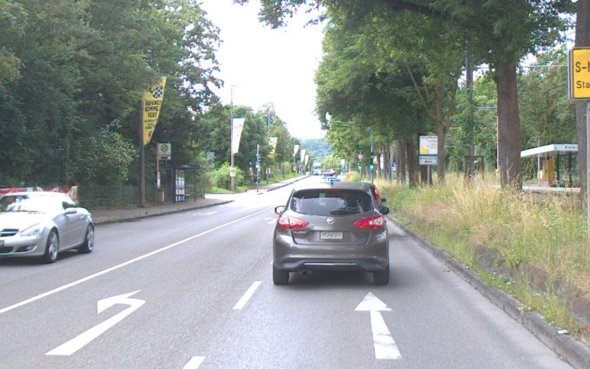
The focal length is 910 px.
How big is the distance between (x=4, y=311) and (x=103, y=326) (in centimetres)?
180

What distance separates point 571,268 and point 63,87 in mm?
33921

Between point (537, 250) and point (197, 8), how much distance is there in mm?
51265

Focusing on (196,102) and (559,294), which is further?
(196,102)

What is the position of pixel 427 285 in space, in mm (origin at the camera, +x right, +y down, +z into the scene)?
(2001, 1453, 13620)

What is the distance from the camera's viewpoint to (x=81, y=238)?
1912 centimetres

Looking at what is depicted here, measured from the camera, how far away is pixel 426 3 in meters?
23.5

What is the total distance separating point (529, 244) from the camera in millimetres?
12797

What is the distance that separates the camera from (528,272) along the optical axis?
11685 millimetres

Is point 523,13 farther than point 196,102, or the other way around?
point 196,102

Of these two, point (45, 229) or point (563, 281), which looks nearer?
point (563, 281)

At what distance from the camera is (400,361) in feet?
25.9

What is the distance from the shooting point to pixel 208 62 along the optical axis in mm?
59221

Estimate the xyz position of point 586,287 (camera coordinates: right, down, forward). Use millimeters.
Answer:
(2988, 998, 9124)

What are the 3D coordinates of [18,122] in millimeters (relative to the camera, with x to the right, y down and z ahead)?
(-9856, -2120, 33246)

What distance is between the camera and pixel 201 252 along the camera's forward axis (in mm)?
19664

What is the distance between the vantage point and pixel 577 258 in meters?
9.93

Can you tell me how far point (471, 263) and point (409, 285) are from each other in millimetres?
1737

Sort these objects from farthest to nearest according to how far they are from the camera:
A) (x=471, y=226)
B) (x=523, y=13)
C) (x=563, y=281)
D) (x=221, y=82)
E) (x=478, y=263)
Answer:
(x=221, y=82) → (x=523, y=13) → (x=471, y=226) → (x=478, y=263) → (x=563, y=281)

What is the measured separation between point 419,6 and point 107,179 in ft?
85.4

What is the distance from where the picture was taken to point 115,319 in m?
10.4

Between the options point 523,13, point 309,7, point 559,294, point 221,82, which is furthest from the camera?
point 221,82

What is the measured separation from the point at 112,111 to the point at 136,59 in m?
7.72
